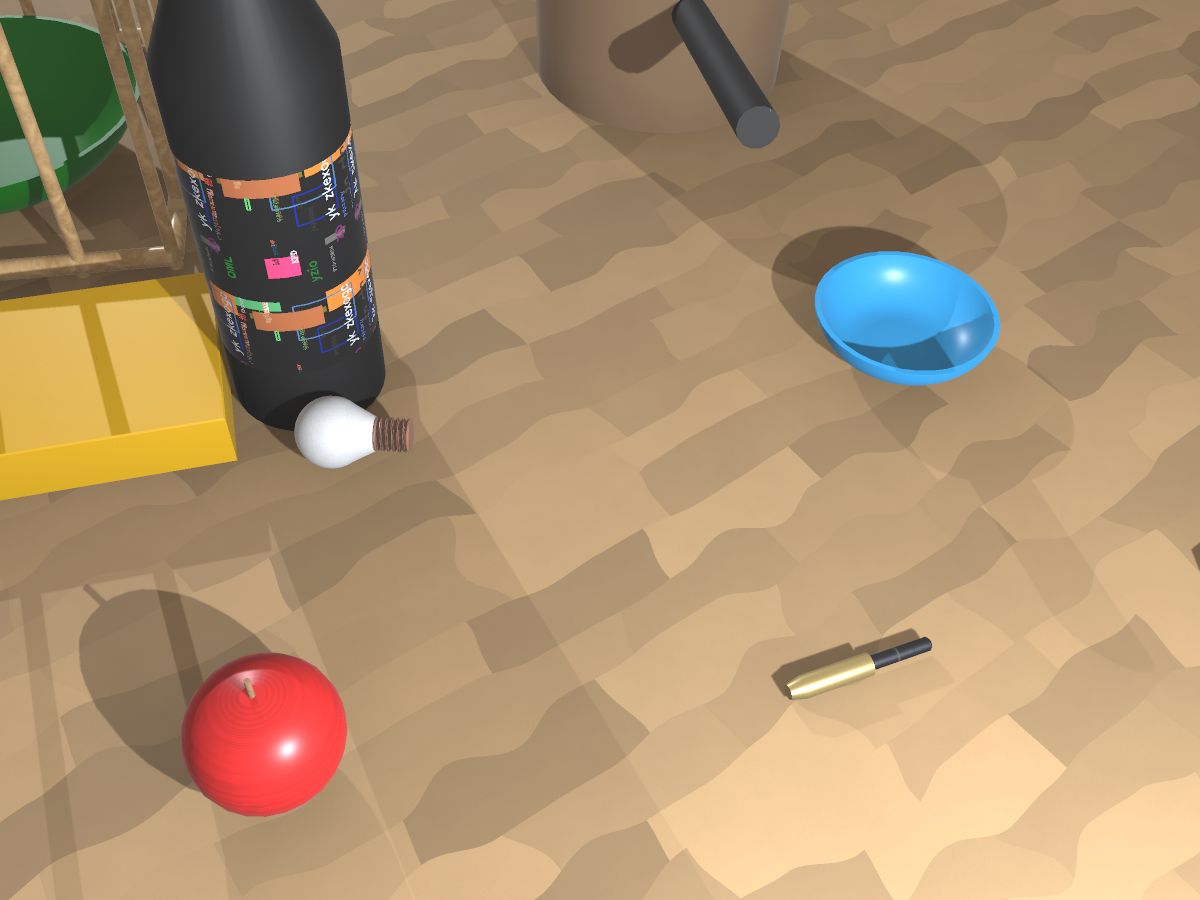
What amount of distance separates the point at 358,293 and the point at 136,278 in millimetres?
183

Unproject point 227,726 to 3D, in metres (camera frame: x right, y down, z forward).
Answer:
(-0.133, 0.099, 0.434)

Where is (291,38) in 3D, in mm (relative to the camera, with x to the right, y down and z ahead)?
(-118, -157, 464)

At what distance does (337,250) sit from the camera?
535 millimetres

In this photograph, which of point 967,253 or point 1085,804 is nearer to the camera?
point 1085,804

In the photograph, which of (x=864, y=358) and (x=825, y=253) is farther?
(x=825, y=253)

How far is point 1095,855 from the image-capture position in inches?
18.48

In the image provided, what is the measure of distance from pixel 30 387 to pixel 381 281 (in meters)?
0.192

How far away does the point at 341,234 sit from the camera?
1.746 feet

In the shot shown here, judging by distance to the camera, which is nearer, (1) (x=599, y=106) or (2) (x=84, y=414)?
(2) (x=84, y=414)

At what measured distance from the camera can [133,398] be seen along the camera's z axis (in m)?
0.571

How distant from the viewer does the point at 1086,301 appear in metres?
0.687

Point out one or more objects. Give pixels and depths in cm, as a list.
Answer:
- bowl (906, 317): 66.7 cm
- bulb (347, 432): 56.5 cm

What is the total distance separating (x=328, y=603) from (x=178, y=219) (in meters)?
0.279

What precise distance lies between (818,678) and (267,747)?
0.222 metres

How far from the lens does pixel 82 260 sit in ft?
2.177

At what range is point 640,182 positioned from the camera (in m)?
0.747

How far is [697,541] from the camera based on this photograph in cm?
56.4
